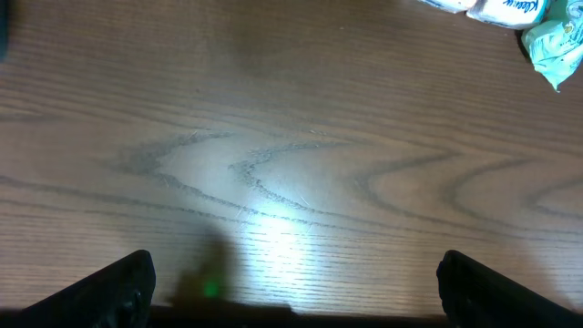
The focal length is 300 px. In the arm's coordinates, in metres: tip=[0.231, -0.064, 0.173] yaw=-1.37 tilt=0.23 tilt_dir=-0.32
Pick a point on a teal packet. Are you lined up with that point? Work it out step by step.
Teal packet: at (553, 39)
Spot straight below the gripper: (269, 151)
Error right in the picture ≈ 0.237 m
Error up in the picture ≈ 0.098 m
Picture right, in the arm's axes = (cos(yaw), sin(yaw)) = (cos(-1.37), sin(-1.37)) = (0.199, -0.980)
Picture up, in the arm's axes = (-sin(yaw), cos(yaw)) = (0.980, 0.199)
Move = error right × picture right + error up × picture up = 0.237 × (0.199, -0.980) + 0.098 × (0.980, 0.199) = (0.143, -0.213) m
New position = tip + move = (0.231, -0.064) + (0.143, -0.213) = (0.374, -0.277) m
Distance to move = √(0.143² + (-0.213)²) = 0.257 m
Lined up (within 0.02 m)? 0.257 ≥ 0.02, so no
